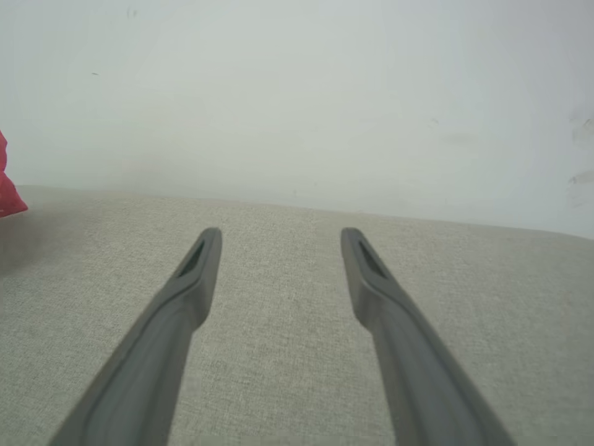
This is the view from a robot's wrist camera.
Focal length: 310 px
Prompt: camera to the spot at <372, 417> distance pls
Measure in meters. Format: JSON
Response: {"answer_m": 0.193}

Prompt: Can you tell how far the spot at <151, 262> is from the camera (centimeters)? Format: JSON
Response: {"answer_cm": 30.7}

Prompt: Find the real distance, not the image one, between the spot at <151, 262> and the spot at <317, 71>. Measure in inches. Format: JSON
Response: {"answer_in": 14.9}

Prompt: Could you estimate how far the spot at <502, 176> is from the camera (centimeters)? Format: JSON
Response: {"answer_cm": 52.3}

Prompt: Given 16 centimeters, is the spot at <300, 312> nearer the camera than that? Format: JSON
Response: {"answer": false}

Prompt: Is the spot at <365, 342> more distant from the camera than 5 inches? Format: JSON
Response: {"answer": true}

